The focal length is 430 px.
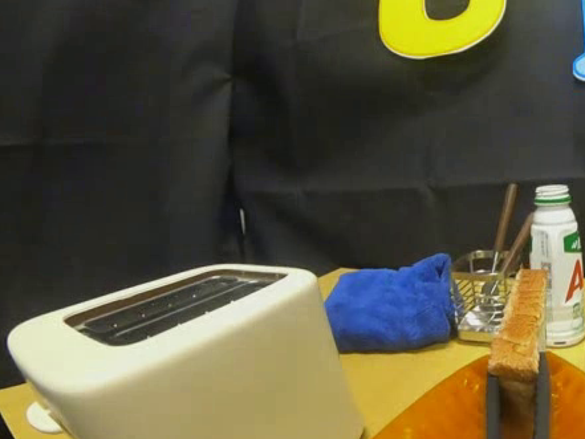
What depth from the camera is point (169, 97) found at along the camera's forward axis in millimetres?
924

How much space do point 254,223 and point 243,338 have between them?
85.3 cm

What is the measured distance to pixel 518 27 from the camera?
574 mm

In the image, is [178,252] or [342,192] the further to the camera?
[178,252]

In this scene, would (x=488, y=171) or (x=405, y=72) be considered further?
(x=405, y=72)

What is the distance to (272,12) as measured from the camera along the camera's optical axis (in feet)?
3.092

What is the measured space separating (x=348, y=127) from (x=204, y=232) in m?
0.453

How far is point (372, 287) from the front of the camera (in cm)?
53.3

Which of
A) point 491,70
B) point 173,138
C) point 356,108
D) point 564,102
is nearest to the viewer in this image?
point 564,102

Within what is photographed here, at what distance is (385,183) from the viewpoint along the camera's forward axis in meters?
0.804

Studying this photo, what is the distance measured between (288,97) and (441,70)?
367mm

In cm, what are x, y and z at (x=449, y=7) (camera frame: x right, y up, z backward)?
(24.7, 44.5, -65.5)

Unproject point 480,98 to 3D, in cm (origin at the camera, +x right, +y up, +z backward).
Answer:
(30.9, 23.7, -64.5)

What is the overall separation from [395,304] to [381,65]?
53.4 centimetres

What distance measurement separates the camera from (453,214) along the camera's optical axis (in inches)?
28.31

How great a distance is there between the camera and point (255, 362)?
0.228 m

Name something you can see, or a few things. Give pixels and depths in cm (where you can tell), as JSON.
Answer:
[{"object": "white bottle", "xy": [561, 264], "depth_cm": 36.5}, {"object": "blue cloth", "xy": [389, 304], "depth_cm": 48.6}, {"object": "white toaster", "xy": [191, 395]}, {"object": "orange triangular plate", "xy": [456, 429], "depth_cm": 9.3}, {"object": "wire holder", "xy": [484, 296]}]

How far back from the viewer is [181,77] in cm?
93.6
